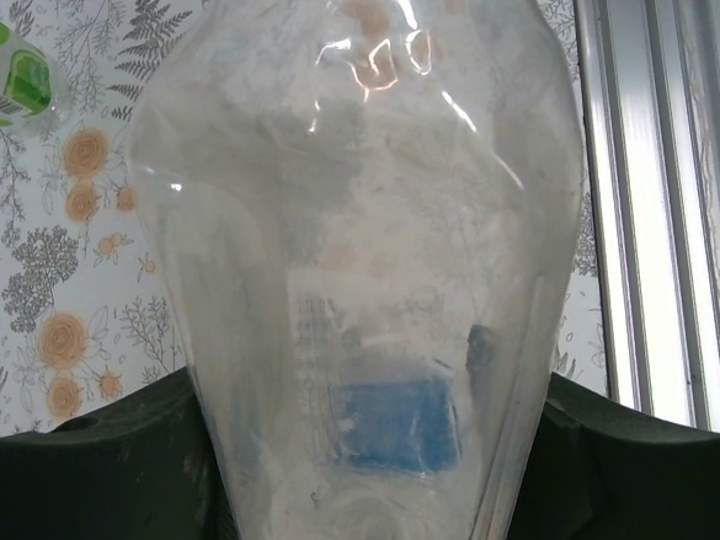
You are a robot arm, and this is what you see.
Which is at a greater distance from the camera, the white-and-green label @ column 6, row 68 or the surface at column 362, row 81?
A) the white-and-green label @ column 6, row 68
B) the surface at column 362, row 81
A) the white-and-green label @ column 6, row 68
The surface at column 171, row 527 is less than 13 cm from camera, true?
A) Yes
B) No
A) Yes
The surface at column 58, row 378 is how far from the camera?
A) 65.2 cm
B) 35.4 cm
B) 35.4 cm
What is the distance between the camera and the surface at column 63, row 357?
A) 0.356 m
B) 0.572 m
A) 0.356 m
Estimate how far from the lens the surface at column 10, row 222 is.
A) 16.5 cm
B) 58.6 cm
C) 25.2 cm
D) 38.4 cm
D) 38.4 cm
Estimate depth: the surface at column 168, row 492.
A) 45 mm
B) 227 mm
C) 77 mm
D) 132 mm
C) 77 mm
